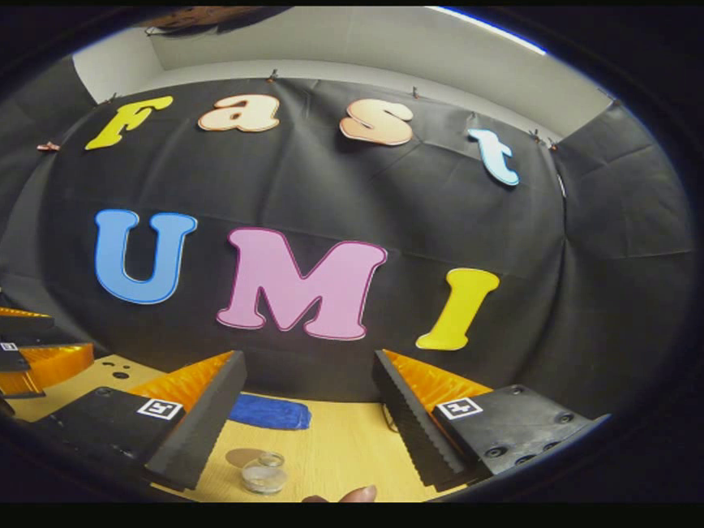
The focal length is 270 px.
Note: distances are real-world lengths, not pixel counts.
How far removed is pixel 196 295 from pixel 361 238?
483 millimetres

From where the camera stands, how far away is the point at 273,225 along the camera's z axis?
26.46 inches

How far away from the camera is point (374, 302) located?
0.723 metres

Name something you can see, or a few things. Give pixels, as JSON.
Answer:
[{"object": "towel", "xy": [272, 411]}, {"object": "clear water bottle", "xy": [263, 472]}]

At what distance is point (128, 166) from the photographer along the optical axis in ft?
1.756

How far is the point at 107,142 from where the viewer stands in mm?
498

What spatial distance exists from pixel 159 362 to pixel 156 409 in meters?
0.754

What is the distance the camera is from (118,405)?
52 millimetres

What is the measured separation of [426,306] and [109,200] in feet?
3.258

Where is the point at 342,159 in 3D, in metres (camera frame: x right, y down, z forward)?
(-0.015, -0.338, 0.711)

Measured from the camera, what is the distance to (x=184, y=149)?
616 millimetres

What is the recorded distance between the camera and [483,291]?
2.593ft

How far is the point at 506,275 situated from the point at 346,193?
0.610m

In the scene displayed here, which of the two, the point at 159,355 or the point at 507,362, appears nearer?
the point at 159,355

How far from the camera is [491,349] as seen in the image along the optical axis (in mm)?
814

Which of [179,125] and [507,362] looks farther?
[507,362]

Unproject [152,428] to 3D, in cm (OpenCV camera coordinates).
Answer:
(-5.7, 5.7, 4.8)
